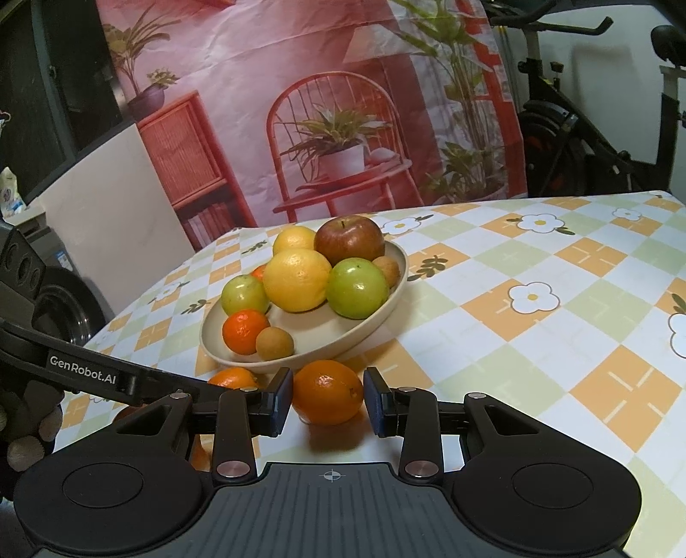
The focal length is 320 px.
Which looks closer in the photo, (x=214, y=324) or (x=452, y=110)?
(x=214, y=324)

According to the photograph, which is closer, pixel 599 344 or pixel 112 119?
pixel 599 344

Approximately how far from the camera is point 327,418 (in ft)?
0.454

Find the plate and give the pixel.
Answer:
[398,275]

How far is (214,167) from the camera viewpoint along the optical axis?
2.702ft

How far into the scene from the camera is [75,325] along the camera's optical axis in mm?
1027

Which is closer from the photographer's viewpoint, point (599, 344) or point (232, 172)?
point (599, 344)

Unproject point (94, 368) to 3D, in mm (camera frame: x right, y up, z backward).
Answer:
(-105, -31, -114)

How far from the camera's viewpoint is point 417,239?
351mm

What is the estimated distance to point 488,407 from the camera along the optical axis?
0.081m

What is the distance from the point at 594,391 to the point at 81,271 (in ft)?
5.208

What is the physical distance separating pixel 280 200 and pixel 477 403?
914 mm

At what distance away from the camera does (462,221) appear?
35.2cm

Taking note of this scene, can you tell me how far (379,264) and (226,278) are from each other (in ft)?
0.885

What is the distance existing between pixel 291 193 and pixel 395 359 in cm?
81.0

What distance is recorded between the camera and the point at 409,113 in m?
0.864

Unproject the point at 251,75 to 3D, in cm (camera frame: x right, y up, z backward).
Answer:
(-21.5, 63.3, -72.5)

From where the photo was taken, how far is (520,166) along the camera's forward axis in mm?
995

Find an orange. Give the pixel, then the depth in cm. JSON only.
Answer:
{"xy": [328, 393], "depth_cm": 13.6}
